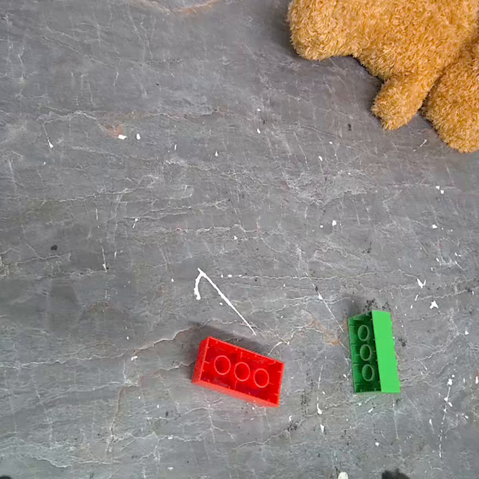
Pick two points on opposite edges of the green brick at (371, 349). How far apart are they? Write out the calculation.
Actual size ≈ 6.4 cm
Endpoints: (367, 312), (377, 392)
Apparent size = √((377 - 367)² + (392 - 312)²) = 81 px
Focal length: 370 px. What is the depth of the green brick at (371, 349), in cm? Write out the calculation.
Depth = focal length × actual size / apparent size = 370 × 6.4 / 81 = 29.2 cm
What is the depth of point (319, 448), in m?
0.295
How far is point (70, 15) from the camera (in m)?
0.329
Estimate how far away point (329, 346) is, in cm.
32.4
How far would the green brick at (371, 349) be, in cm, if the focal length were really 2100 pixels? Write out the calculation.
Depth = focal length × actual size / apparent size = 2100 × 6.4 / 81 = 165.9 cm
